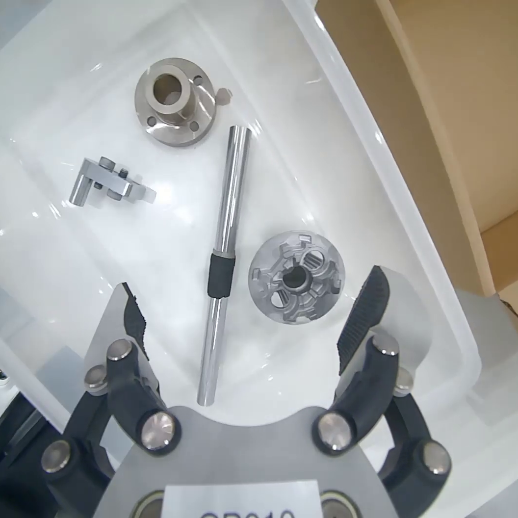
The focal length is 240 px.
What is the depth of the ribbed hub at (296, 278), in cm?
15.3
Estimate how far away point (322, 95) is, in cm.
17.8
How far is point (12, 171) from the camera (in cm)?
17.7
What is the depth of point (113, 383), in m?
0.07
